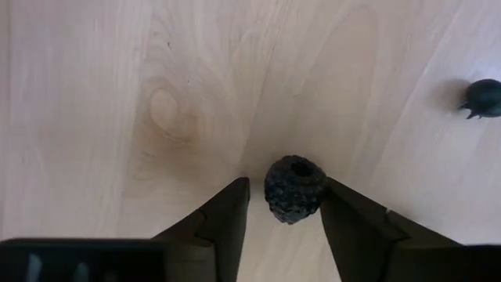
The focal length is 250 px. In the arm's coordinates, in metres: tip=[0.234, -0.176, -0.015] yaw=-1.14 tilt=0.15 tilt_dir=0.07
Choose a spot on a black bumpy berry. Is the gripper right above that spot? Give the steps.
Black bumpy berry: pixel (293, 189)
Going straight down, the gripper lands at: (276, 188)
Offset right in the picture ≈ 0.002 m
Offset up in the picture ≈ 0.009 m
Picture right, in the arm's axes = (cos(yaw), sin(yaw)) = (cos(-1.14), sin(-1.14)) = (0.418, -0.909)
Picture up, in the arm's axes = (-sin(yaw), cos(yaw)) = (0.909, 0.418)
Move = offset right × picture right + offset up × picture up = 0.002 × (0.418, -0.909) + 0.009 × (0.909, 0.418) = (0.009, 0.002) m
New position = tip + move = (0.234, -0.176) + (0.009, 0.002) = (0.243, -0.174) m
Length of the move = √(0.009² + 0.002²) = 0.009 m
Lined up (within 0.02 m)? 0.009 < 0.02, so yes
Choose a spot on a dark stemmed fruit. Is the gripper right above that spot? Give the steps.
Dark stemmed fruit: pixel (485, 98)
Going straight down, the gripper lands at: (276, 188)
Offset right in the picture ≈ 0.077 m
Offset up in the picture ≈ 0.038 m
Picture right, in the arm's axes = (cos(yaw), sin(yaw)) = (cos(-1.14), sin(-1.14)) = (0.418, -0.909)
Picture up, in the arm's axes = (-sin(yaw), cos(yaw)) = (0.909, 0.418)
Move = offset right × picture right + offset up × picture up = 0.077 × (0.418, -0.909) + 0.038 × (0.909, 0.418) = (0.067, -0.054) m
New position = tip + move = (0.234, -0.176) + (0.067, -0.054) = (0.301, -0.230) m
Length of the move = √(0.067² + (-0.054)²) = 0.086 m
Lined up (within 0.02 m)? 0.086 ≥ 0.02, so no
